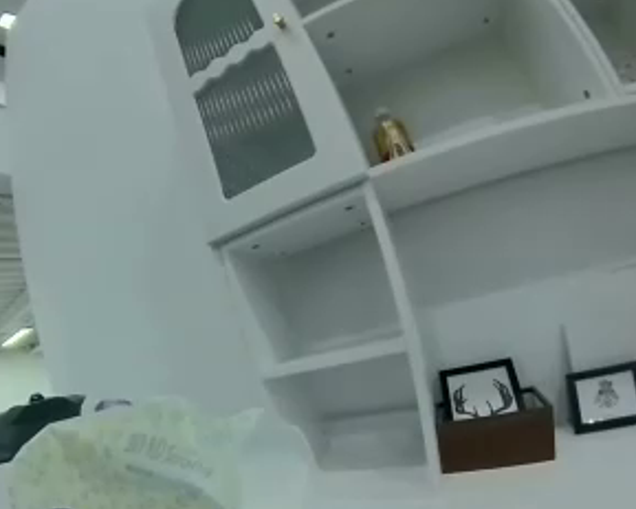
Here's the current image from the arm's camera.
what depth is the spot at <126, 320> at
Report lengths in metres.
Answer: 1.028 metres
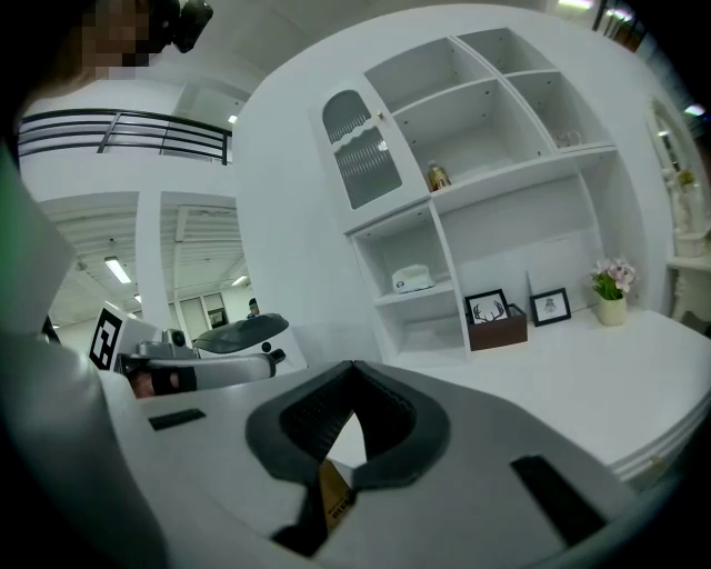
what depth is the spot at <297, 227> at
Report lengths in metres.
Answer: 1.056 metres
